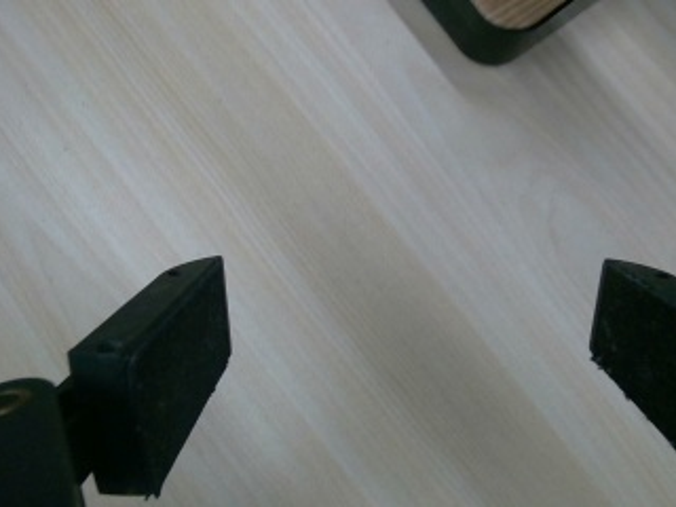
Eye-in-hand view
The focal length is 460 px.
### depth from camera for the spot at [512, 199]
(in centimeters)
Approx. 20.3 cm

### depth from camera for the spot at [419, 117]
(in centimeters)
Approx. 20.9 cm

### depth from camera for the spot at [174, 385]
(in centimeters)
Approx. 7.6 cm

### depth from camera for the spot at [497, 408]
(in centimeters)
Approx. 19.4 cm

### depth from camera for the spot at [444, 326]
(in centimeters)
Approx. 19.9 cm

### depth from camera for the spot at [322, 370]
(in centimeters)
Approx. 19.8 cm

